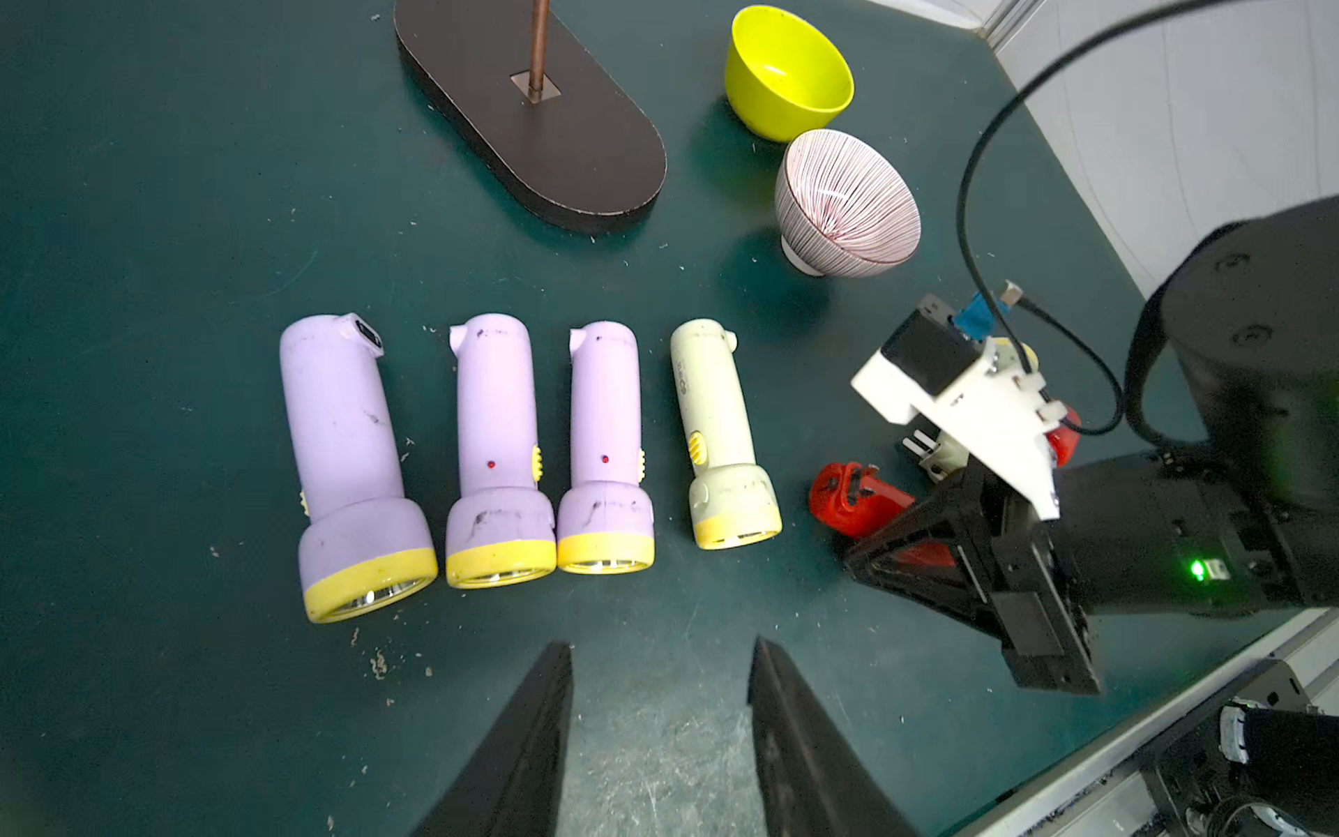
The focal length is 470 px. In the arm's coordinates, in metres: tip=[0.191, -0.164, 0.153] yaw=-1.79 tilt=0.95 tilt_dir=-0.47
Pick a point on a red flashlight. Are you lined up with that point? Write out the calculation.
Red flashlight: pixel (852, 499)
Spot straight below the gripper: (561, 651)
Error right in the picture ≈ 0.148 m
Error up in the picture ≈ 0.070 m
Picture right, in the arm's axes = (cos(yaw), sin(yaw)) = (cos(-1.79), sin(-1.79)) = (-0.217, -0.976)
Picture up, in the arm's axes = (-sin(yaw), cos(yaw)) = (0.976, -0.217)
Move = error right × picture right + error up × picture up = 0.148 × (-0.217, -0.976) + 0.070 × (0.976, -0.217) = (0.036, -0.160) m
New position = tip + move = (0.191, -0.164) + (0.036, -0.160) = (0.227, -0.324) m
Length of the move = √(0.036² + (-0.160)²) = 0.164 m
Lined up (within 0.02 m)? 0.164 ≥ 0.02, so no
